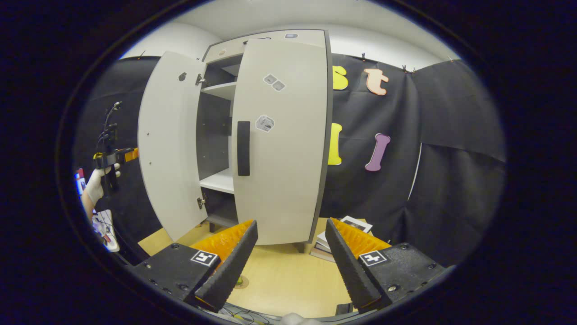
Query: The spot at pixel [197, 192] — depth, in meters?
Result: 0.517m.
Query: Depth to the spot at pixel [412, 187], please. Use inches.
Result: 32.8in.
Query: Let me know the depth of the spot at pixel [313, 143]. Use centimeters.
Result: 39.0cm.
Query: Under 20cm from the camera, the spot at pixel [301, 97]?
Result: No.
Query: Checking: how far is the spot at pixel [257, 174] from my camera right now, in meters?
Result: 0.393m.
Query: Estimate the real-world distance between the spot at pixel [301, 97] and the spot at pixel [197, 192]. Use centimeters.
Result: 57.0cm.
